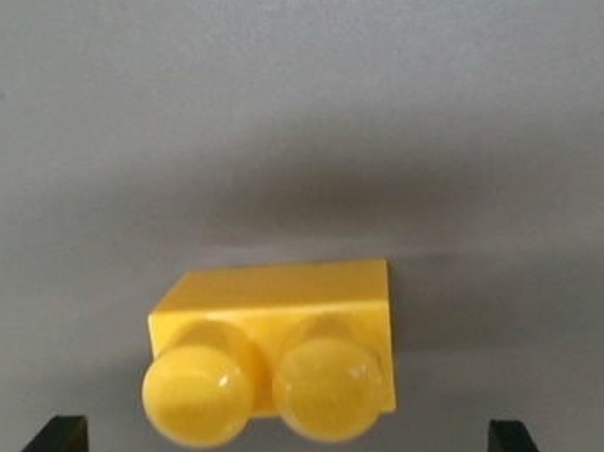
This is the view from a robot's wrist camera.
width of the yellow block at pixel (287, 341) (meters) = 0.058
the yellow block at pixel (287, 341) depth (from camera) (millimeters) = 170
